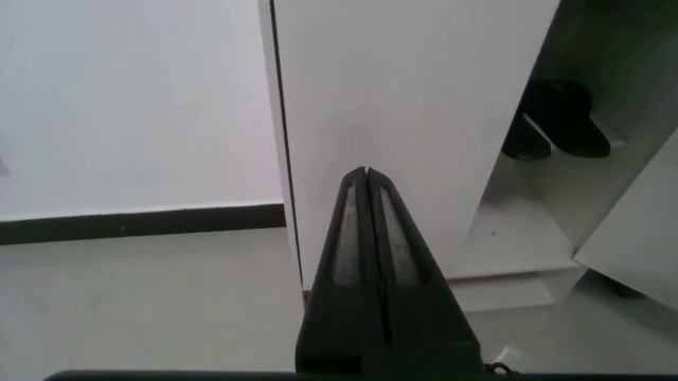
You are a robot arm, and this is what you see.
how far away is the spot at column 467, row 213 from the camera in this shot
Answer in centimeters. approx. 45.9 cm
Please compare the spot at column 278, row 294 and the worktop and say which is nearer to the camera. not in this picture
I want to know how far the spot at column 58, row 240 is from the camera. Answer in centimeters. approx. 80.4 cm
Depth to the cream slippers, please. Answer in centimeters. not in this picture
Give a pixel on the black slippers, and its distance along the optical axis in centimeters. column 560, row 116, 52.5 cm
